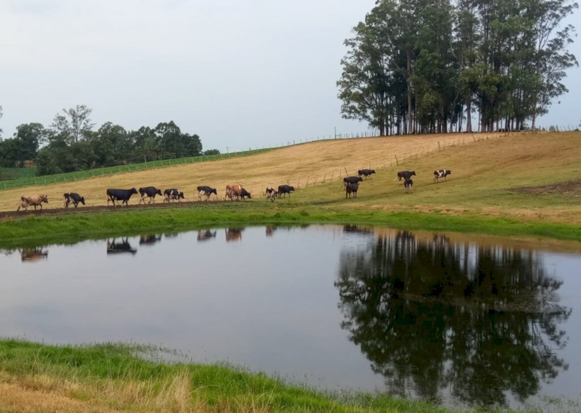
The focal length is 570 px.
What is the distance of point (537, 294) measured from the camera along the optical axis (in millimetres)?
15898

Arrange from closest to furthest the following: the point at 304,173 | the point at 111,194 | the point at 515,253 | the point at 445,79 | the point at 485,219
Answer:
the point at 515,253 < the point at 485,219 < the point at 111,194 < the point at 304,173 < the point at 445,79

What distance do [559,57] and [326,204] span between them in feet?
152

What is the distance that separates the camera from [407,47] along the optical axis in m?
74.0

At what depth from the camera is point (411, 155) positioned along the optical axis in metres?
56.7

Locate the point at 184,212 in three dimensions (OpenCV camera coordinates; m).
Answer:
(-6.41, 0.38, 34.47)

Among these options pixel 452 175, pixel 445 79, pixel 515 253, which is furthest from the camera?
pixel 445 79

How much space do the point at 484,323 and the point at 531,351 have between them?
191 centimetres

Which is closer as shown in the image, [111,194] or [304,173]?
[111,194]

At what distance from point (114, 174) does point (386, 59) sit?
38.7m

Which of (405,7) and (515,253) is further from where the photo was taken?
(405,7)

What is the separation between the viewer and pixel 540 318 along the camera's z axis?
1348cm

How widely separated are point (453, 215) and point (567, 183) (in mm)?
11194

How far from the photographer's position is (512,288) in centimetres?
1655

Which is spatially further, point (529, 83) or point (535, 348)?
point (529, 83)

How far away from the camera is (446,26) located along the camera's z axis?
67125mm

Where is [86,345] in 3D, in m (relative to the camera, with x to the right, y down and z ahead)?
(-4.09, 2.79, 11.40)

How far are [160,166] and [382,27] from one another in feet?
113

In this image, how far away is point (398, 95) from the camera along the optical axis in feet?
260

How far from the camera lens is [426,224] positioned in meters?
31.3

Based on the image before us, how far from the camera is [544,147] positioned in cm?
5281

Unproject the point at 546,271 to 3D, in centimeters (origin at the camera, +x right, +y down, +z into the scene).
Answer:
(843, 215, 1877)

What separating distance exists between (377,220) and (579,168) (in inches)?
780
